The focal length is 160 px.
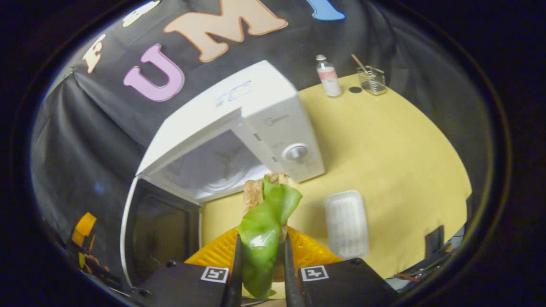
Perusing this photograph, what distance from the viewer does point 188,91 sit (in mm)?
546

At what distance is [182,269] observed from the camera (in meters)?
0.046

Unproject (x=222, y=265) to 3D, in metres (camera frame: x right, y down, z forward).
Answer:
(-0.029, 0.077, 0.066)

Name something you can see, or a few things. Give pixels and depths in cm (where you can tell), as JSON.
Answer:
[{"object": "bottle", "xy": [327, 77], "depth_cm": 44.6}, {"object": "yellow table", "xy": [400, 147]}, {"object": "white microwave", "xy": [261, 112], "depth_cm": 19.9}, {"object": "wire basket", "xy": [372, 79]}, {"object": "white tray", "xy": [346, 222], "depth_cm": 24.7}]

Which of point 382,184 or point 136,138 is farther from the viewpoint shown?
point 136,138

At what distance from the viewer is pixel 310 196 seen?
338 millimetres

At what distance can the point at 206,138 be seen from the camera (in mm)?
240

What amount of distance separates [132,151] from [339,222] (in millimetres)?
1169

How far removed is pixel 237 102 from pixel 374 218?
0.360 metres

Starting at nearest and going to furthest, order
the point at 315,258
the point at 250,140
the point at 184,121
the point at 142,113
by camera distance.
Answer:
1. the point at 315,258
2. the point at 250,140
3. the point at 184,121
4. the point at 142,113

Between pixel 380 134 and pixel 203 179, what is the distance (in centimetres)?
56.3

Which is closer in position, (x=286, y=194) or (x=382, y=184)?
(x=286, y=194)

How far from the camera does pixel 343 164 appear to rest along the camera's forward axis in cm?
35.3

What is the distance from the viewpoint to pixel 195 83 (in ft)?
1.712

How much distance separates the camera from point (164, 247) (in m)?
0.246

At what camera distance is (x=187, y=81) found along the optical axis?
0.502 metres

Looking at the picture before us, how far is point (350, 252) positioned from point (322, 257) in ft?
0.714

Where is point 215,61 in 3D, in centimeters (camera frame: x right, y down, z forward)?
(-20.8, -40.8, 45.8)
